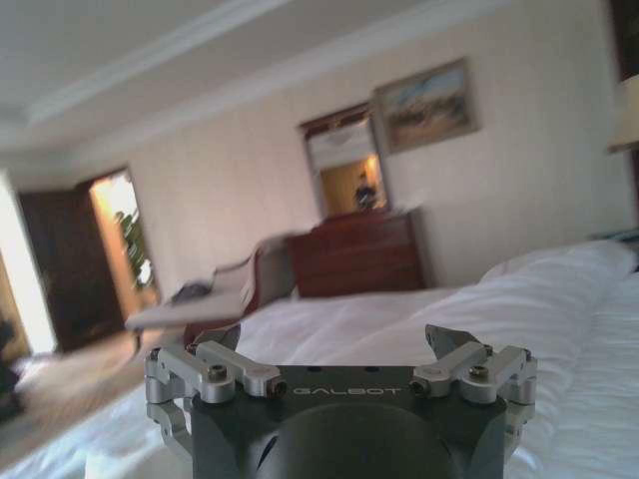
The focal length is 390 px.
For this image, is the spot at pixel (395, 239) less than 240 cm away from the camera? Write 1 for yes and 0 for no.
0
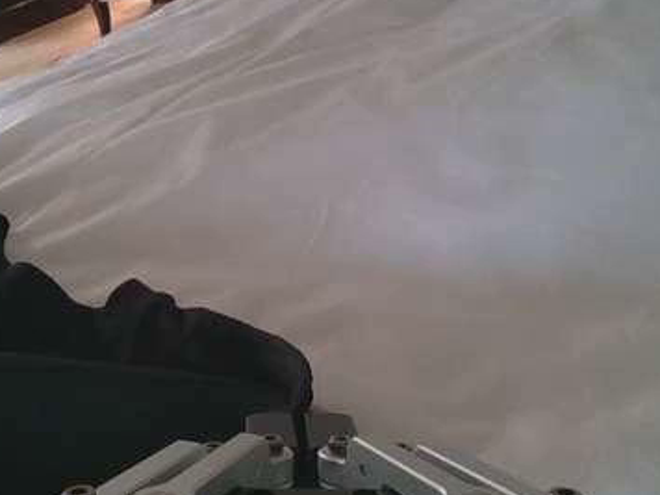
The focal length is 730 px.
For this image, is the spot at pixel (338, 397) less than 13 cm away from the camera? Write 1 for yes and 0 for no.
0
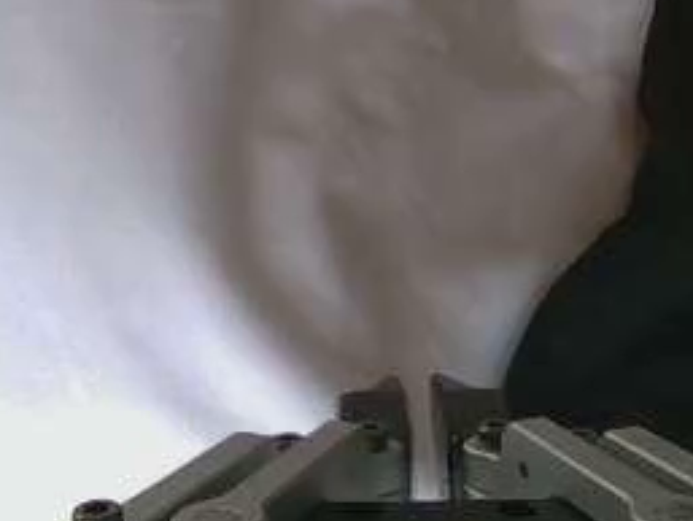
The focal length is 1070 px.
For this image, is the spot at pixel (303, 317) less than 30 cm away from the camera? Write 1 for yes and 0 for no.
1
